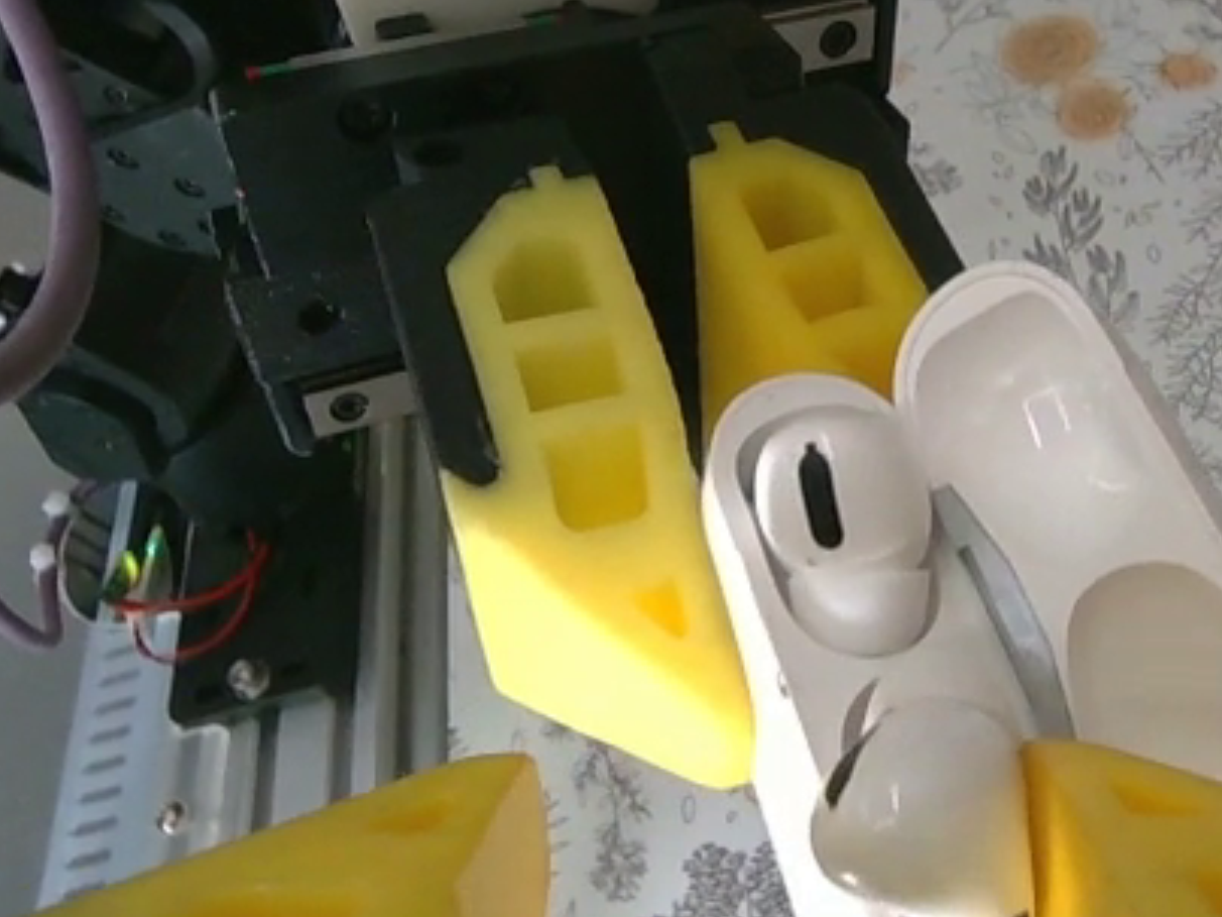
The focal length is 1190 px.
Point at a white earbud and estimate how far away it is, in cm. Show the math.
Location: (839, 476)
Edge pixels: (842, 410), (842, 649)
Apparent span = 649 − 410 = 239 px
Real span ≈ 2.1 cm
Depth = focal length × real span ÷ apparent span = 1190 × 2.1 ÷ 239 = 10.5 cm
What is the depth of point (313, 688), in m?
0.406
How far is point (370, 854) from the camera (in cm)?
7.3
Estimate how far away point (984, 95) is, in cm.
47.9
